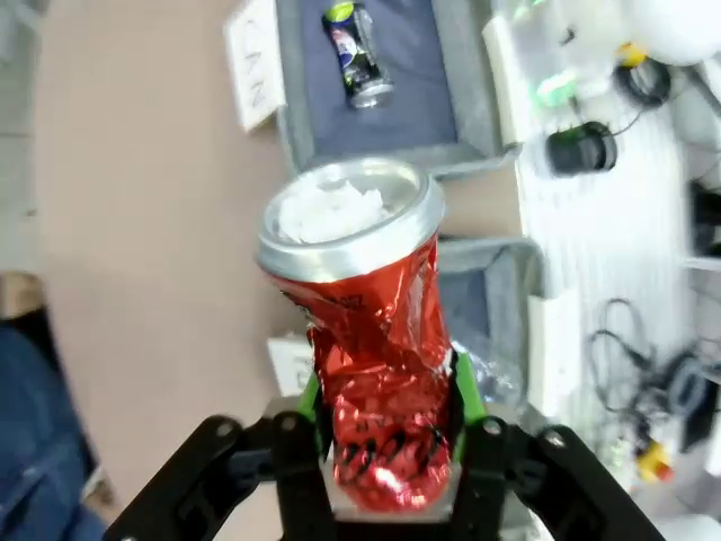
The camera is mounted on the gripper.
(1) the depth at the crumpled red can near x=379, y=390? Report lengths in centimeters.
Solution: 12 cm
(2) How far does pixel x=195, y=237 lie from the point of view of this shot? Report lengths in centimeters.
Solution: 42 cm
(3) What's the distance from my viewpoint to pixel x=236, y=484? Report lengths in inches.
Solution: 4 in
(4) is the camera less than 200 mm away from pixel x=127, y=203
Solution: No
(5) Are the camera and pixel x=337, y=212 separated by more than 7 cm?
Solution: Yes
